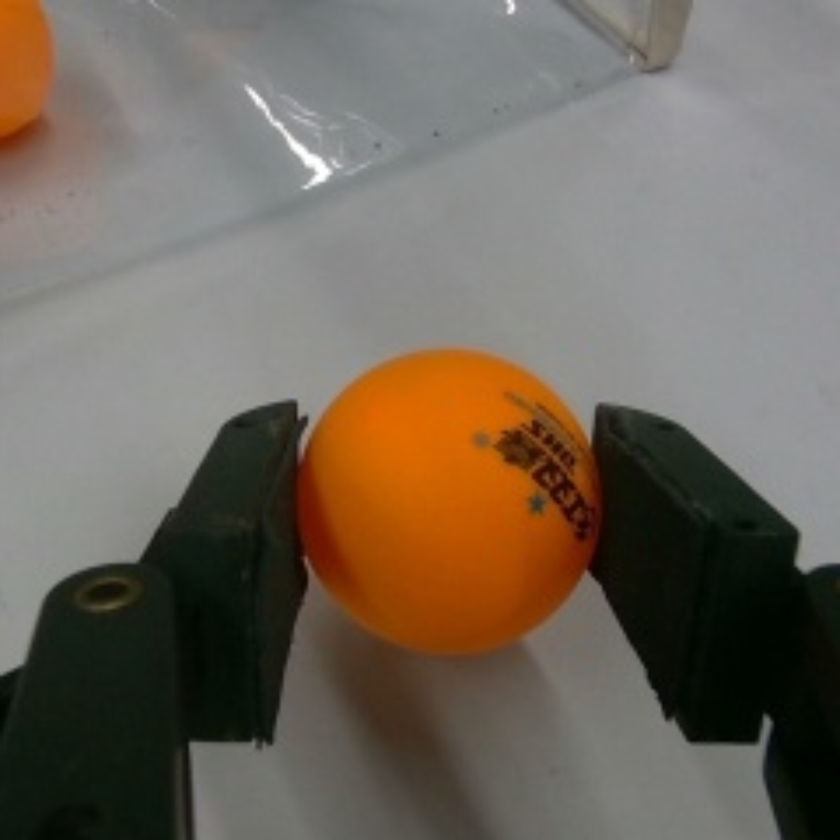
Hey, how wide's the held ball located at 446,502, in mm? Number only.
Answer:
34
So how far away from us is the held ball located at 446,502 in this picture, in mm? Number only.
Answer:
76
